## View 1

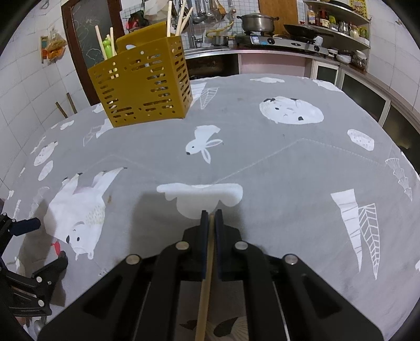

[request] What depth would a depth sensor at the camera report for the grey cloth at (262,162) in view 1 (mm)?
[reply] 159
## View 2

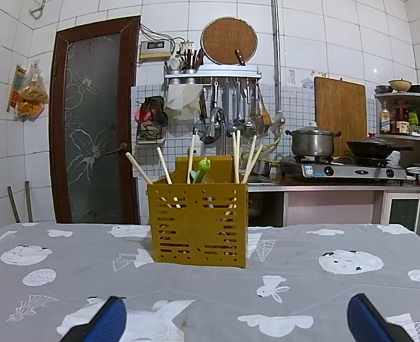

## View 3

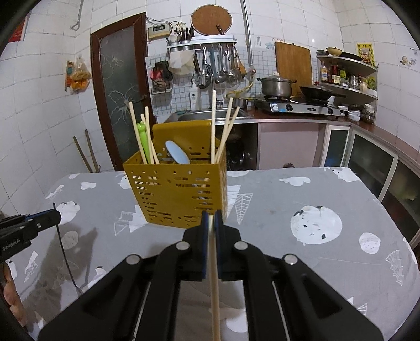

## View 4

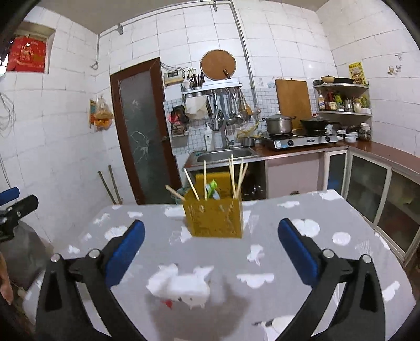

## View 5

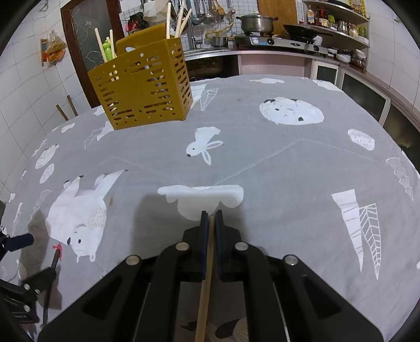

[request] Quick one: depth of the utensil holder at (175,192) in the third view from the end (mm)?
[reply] 231
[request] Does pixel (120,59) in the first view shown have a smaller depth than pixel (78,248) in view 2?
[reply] Yes.
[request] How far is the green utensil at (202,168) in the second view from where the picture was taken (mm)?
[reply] 416
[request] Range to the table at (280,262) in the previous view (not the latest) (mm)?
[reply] 300
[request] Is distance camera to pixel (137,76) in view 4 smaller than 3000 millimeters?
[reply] Yes.
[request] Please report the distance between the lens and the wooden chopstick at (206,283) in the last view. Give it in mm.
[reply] 92
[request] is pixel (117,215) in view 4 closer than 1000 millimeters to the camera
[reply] Yes.
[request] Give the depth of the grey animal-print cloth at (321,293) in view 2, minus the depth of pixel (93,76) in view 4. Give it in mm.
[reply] -1049
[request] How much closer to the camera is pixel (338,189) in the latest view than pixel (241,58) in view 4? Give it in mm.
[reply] 1262
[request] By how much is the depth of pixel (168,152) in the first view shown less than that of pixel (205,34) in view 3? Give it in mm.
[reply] 852
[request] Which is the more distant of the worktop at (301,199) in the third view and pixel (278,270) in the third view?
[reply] worktop at (301,199) in the third view
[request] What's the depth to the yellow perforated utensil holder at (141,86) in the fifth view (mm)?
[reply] 201
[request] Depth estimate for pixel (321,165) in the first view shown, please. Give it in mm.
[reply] 146
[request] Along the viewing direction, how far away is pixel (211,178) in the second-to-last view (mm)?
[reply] 455
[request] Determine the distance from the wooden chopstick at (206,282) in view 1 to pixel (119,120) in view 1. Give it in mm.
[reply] 285
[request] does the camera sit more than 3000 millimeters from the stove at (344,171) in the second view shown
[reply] No.
